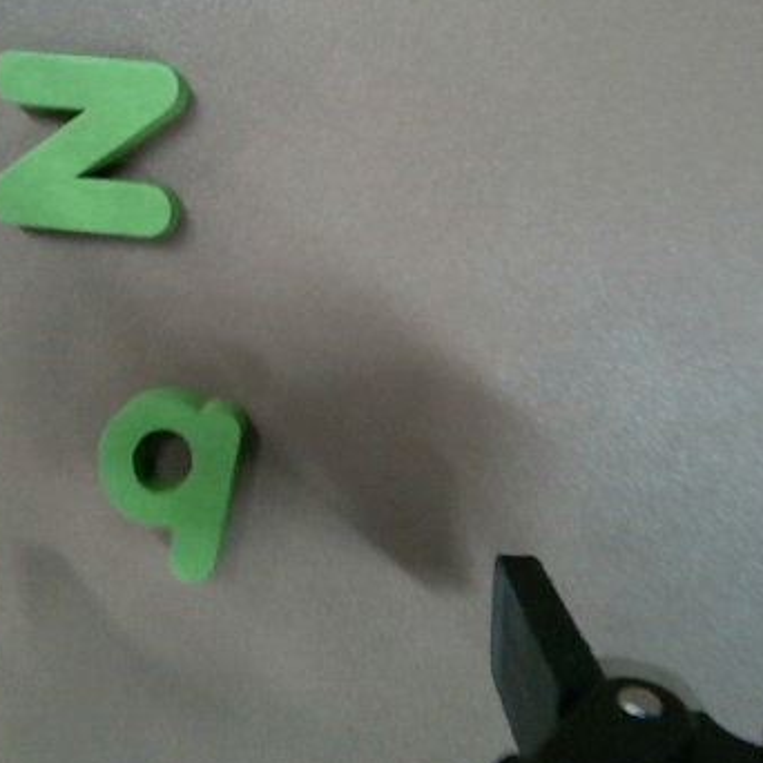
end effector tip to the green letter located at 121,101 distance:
9.4 centimetres
